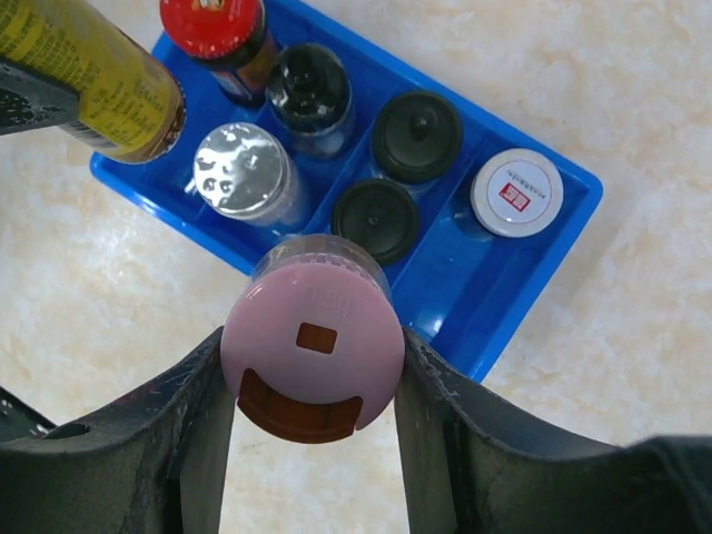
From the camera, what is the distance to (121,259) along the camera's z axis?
455 mm

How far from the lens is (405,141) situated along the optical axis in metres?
0.329

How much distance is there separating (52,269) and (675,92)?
60.2cm

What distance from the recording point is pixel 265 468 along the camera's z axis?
454 mm

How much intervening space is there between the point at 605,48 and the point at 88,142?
44.2 cm

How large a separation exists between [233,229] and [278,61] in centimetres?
16.0

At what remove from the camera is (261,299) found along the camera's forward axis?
116mm

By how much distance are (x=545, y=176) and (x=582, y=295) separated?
0.500 ft

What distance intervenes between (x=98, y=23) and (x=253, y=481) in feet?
1.372

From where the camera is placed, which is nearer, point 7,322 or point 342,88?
point 342,88

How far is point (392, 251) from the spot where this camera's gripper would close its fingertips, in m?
0.188

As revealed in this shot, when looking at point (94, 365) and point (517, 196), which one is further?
point (94, 365)

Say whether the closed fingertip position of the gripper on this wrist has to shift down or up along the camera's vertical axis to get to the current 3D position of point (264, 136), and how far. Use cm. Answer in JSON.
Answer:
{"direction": "up", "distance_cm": 10.1}

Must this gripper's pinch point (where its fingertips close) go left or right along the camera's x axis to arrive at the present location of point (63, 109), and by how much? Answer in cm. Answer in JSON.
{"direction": "left", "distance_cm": 7.6}

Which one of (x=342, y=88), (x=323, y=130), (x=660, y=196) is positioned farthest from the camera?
(x=660, y=196)

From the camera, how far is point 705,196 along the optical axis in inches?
17.18

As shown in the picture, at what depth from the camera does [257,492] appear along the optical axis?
17.88 inches

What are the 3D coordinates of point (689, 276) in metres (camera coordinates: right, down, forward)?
(0.295, 0.008, 0.438)

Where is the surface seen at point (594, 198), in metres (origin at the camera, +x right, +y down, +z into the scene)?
(0.173, -0.050, 0.357)

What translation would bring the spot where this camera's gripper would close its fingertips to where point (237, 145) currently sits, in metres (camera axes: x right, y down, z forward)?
(-0.061, -0.096, 0.143)

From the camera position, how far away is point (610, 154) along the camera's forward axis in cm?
43.9

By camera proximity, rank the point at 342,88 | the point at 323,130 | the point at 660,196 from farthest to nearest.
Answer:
the point at 660,196
the point at 323,130
the point at 342,88

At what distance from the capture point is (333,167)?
44.3 cm

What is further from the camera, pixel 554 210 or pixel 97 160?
pixel 97 160

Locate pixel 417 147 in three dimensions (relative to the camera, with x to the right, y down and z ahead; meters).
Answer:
(0.041, -0.081, 0.329)

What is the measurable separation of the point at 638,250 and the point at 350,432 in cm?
41.1

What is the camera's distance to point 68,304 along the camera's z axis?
457mm
